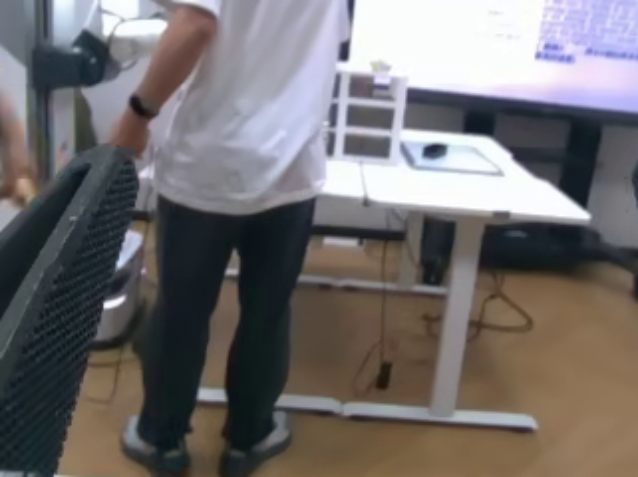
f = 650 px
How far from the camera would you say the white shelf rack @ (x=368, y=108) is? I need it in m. 2.011 m
